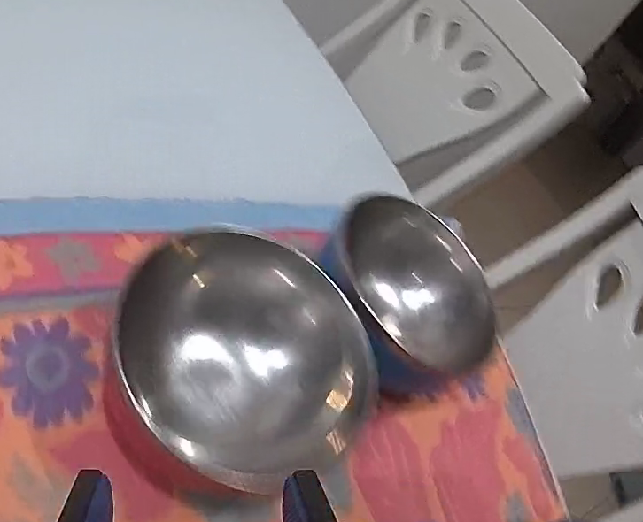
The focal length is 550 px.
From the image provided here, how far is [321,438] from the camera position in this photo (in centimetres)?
23.1

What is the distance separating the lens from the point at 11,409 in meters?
0.206

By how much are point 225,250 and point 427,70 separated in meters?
0.636

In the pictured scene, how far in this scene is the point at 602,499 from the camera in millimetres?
1674

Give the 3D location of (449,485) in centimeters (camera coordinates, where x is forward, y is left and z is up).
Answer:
(31.5, -8.6, -13.5)

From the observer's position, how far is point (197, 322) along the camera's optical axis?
24.8 cm

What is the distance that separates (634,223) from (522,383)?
248 mm

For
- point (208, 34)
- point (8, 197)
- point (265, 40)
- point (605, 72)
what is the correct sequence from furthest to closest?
point (605, 72)
point (265, 40)
point (208, 34)
point (8, 197)

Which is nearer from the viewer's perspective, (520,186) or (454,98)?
(454,98)

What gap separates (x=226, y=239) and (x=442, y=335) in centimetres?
16.0

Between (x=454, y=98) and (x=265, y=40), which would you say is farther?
(x=454, y=98)

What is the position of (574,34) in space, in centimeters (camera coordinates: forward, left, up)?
(128.8, -71.7, 62.9)

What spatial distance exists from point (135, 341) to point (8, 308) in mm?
81

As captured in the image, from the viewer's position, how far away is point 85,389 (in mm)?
231

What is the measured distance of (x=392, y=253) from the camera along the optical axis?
1.125 ft

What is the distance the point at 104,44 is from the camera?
41.8 cm

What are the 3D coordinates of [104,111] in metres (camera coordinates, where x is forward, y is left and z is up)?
(0.363, 0.151, 0.113)

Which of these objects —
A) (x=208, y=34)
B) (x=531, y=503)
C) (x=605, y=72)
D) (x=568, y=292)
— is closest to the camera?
(x=531, y=503)

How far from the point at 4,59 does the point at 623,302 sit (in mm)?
683

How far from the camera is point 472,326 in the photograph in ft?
1.093

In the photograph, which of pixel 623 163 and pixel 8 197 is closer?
pixel 8 197

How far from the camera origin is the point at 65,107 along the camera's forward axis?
0.348m

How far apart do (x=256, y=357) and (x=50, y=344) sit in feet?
0.332
